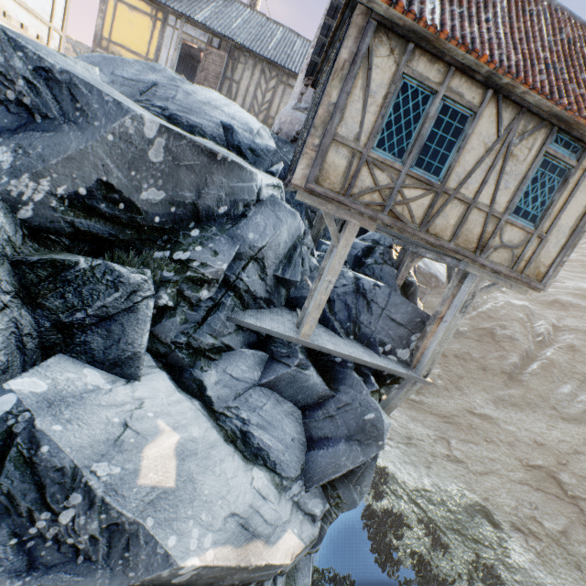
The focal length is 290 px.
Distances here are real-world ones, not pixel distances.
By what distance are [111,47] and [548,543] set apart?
2934 cm

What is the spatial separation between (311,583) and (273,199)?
10649 millimetres

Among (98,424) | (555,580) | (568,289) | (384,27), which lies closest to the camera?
(98,424)

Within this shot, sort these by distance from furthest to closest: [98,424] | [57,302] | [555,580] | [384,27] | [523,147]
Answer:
1. [555,580]
2. [523,147]
3. [384,27]
4. [57,302]
5. [98,424]

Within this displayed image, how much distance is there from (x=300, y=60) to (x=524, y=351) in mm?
26570

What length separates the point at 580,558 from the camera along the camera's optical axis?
37.7 feet

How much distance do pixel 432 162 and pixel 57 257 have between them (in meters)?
6.48

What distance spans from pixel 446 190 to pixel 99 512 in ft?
24.1

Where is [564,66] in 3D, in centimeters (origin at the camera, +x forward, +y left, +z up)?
(600, -556, 464)

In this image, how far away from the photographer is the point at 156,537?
351 centimetres

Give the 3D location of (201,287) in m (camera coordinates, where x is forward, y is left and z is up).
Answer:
(5.87, 1.82, 0.10)

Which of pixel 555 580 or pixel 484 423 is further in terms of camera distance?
pixel 484 423

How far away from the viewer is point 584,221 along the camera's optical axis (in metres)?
6.33

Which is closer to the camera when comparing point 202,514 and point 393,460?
point 202,514

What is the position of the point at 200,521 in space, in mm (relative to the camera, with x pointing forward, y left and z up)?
(4172, 1310, -3253)

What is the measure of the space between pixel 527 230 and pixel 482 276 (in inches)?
49.3

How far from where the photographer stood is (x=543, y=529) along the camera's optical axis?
12.3 m

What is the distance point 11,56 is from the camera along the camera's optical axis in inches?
127

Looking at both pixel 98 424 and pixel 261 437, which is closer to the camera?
pixel 98 424

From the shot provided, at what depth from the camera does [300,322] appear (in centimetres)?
719

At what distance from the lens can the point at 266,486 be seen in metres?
5.85

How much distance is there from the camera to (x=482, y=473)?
48.0ft

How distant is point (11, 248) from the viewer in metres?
3.62
